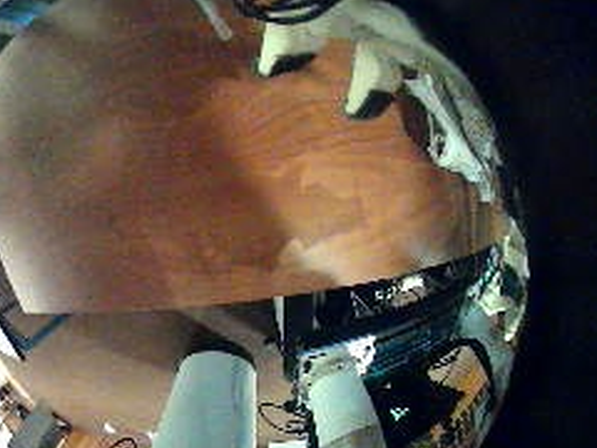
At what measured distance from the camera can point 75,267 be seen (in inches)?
3.72

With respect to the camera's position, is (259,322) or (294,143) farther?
(259,322)

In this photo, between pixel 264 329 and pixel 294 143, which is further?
pixel 264 329

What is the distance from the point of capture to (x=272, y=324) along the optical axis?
1.001m

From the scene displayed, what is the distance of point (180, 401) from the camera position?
0.478 meters

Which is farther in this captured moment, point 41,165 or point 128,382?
point 128,382

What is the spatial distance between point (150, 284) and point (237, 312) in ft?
3.019

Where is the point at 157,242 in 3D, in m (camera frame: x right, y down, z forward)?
(-0.117, 0.012, 0.128)

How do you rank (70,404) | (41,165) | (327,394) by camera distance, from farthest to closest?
(70,404)
(327,394)
(41,165)

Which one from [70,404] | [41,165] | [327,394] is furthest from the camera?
[70,404]

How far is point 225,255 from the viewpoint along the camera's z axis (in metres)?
0.150

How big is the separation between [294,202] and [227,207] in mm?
55

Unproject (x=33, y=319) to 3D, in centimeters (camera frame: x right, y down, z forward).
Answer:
(-232.7, 79.5, 30.5)

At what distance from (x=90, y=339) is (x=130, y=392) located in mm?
764

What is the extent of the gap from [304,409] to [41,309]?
1.640 ft

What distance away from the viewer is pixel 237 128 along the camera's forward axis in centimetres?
14.1

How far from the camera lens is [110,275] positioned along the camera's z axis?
11.2 centimetres

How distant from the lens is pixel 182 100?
12.3cm

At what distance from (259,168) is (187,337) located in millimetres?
1193

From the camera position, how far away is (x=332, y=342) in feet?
0.898

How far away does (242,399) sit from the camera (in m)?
0.642

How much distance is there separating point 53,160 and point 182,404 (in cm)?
99.7

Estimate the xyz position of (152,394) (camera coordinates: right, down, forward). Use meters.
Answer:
(-1.117, 1.561, 0.855)
